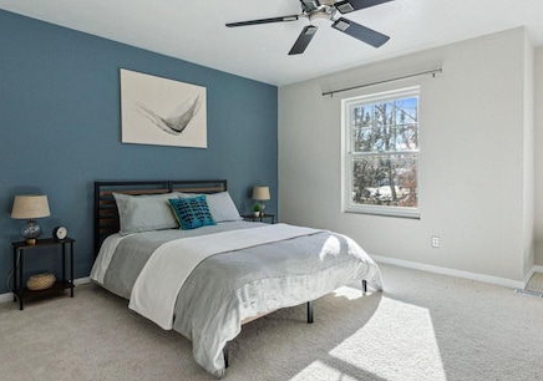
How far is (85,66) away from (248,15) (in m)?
1.83

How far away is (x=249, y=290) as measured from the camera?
2190 millimetres

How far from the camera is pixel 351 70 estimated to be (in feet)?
15.6

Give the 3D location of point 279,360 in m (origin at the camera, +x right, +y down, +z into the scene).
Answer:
(0.06, 1.07, 2.14)

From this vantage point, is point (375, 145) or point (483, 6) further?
point (375, 145)

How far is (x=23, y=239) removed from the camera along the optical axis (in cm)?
343

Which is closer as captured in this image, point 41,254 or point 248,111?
point 41,254

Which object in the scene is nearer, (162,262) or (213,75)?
(162,262)

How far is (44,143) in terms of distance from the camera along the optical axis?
356 cm

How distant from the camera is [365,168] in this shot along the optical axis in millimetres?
4818

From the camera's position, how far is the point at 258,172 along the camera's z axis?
5.54 m

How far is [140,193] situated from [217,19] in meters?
2.10

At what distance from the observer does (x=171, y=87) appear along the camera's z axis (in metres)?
4.43

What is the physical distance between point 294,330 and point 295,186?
3.24 metres

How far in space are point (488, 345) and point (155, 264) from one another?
2.47m

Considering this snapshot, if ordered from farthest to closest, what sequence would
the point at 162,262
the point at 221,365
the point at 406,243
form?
the point at 406,243 > the point at 162,262 > the point at 221,365

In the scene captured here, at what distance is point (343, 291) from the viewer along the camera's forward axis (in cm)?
333

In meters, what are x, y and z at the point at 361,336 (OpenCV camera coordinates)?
(0.65, 1.05, 2.39)

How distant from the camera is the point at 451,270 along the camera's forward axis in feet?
12.5

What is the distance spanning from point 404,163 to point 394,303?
2042 millimetres

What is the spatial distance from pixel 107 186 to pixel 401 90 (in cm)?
368

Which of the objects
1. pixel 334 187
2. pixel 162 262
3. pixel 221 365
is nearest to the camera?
pixel 221 365

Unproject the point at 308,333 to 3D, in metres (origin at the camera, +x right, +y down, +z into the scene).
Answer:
(0.28, 1.05, 2.50)
